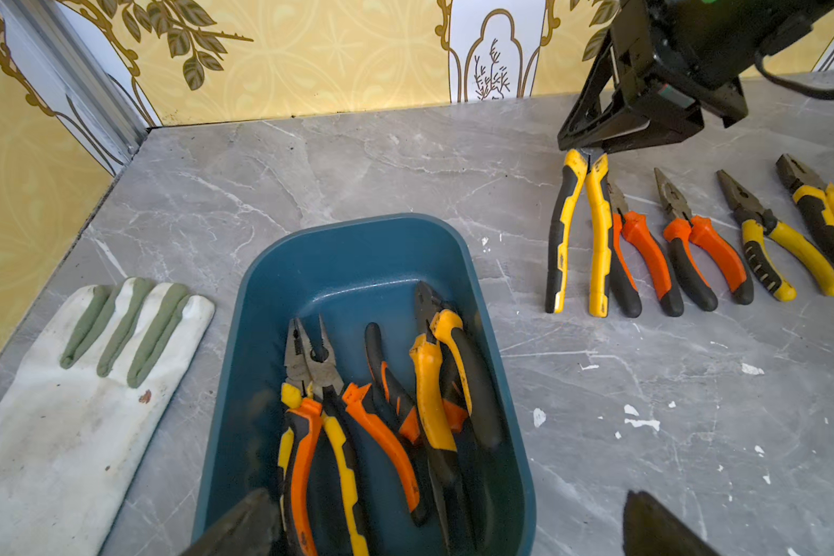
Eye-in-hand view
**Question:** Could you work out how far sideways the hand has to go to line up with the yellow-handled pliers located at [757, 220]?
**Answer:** 29.3 centimetres right

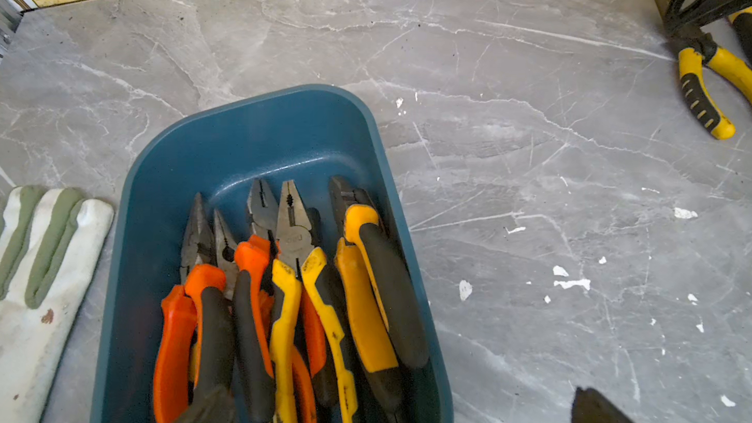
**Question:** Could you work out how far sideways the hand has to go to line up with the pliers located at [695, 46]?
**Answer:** 25.4 centimetres right

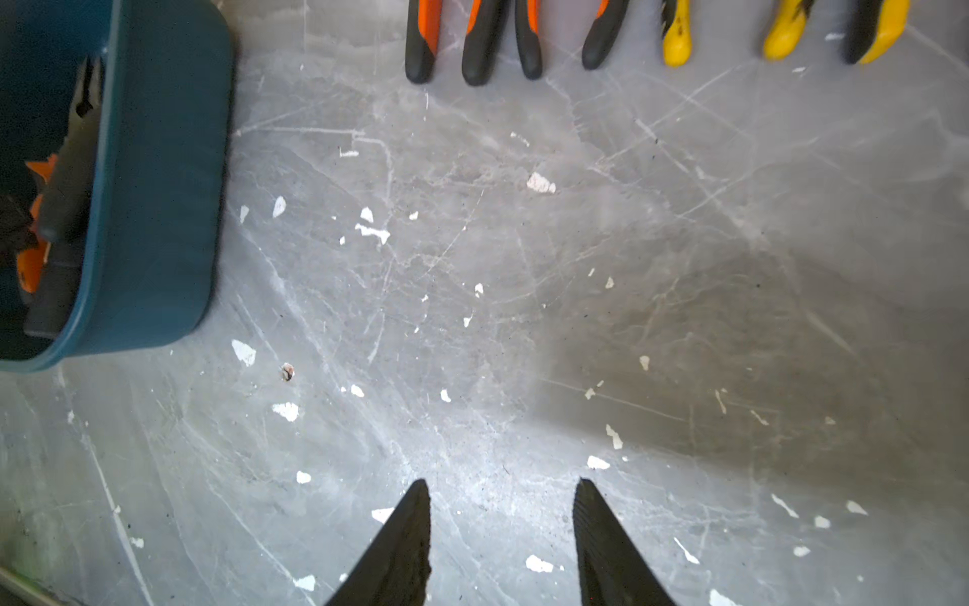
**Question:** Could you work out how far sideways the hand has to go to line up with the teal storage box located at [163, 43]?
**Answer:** 18.3 centimetres left

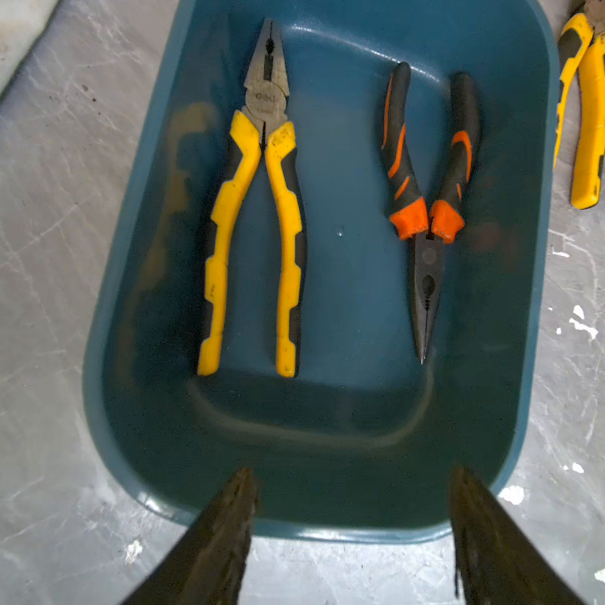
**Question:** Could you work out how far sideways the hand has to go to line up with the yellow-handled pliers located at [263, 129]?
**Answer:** 4.5 centimetres left

